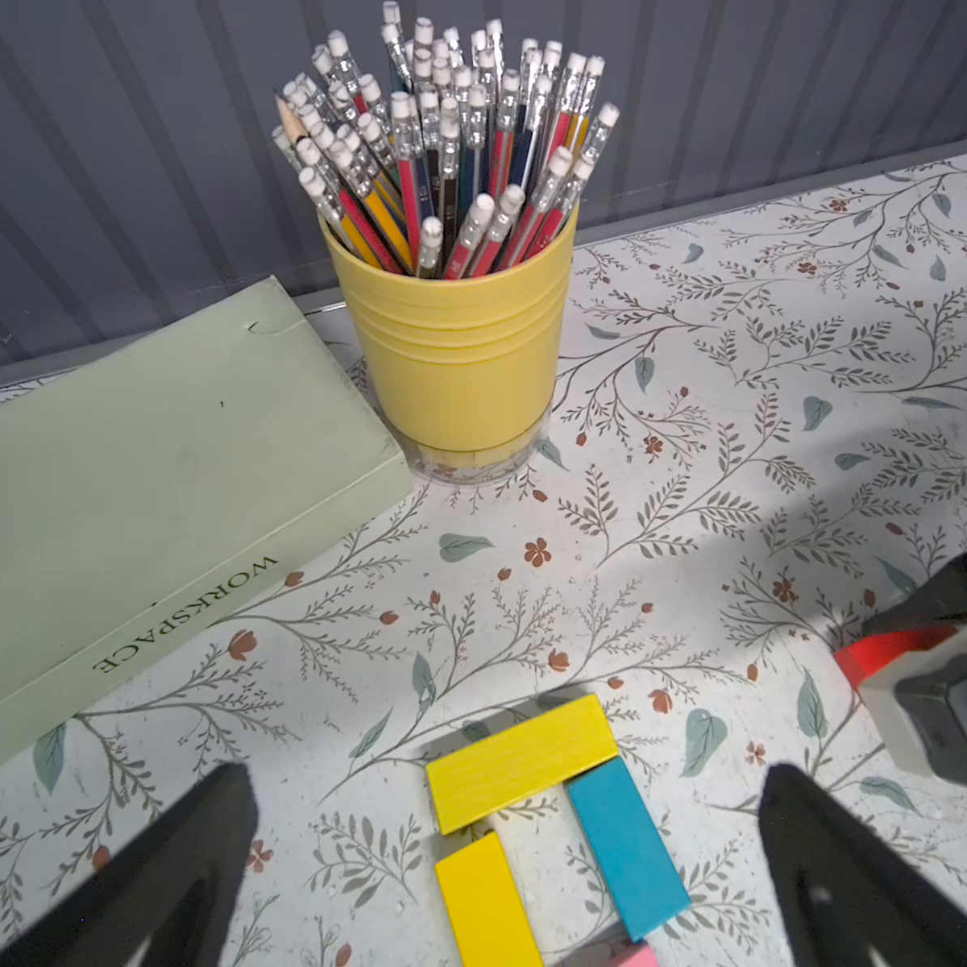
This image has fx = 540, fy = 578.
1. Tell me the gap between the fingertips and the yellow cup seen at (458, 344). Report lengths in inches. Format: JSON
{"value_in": 7.0}
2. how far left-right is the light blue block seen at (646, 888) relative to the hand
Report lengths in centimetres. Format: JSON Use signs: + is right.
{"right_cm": 6.1}
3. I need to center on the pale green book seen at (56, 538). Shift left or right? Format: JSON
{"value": "left"}
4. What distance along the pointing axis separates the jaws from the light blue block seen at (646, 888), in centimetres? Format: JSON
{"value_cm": 7.1}
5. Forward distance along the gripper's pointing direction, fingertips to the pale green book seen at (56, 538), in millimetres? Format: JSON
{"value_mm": 180}
